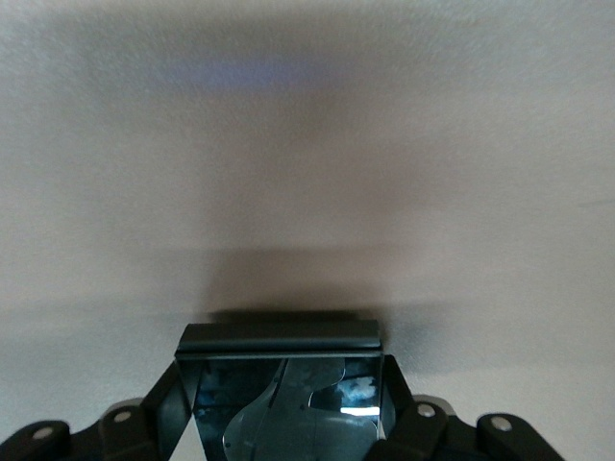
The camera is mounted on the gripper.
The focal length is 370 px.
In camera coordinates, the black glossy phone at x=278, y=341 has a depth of 13 cm.
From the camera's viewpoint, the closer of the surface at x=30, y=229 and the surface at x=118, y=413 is the surface at x=118, y=413.
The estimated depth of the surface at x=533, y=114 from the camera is 11 cm.
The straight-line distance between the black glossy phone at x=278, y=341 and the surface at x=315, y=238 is 4 cm.
